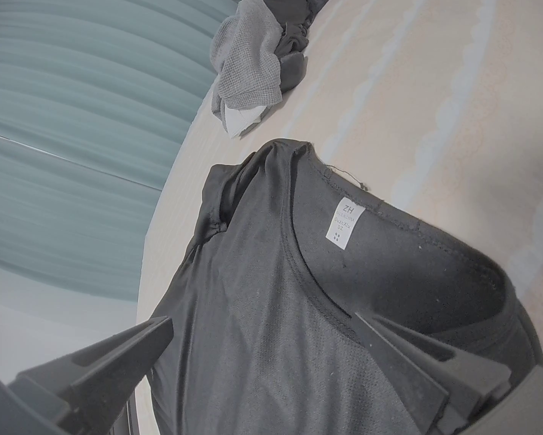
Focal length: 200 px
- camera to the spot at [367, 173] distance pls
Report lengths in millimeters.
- 127 millimeters.
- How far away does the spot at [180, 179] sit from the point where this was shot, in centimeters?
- 66.8 centimeters.
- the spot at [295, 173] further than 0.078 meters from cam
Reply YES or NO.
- YES.
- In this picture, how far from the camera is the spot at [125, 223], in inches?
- 58.2 inches.
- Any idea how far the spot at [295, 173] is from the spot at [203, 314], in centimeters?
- 21.6 centimeters.
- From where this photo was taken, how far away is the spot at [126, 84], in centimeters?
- 94.5 centimeters.
